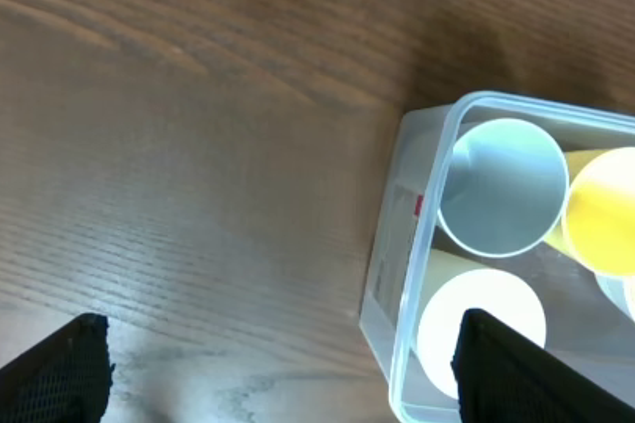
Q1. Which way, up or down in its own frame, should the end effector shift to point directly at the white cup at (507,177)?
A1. You'd move down.

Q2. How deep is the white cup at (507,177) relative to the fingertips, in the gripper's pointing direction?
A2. 0.21 meters ahead.

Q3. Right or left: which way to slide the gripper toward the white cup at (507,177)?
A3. Hmm, right.

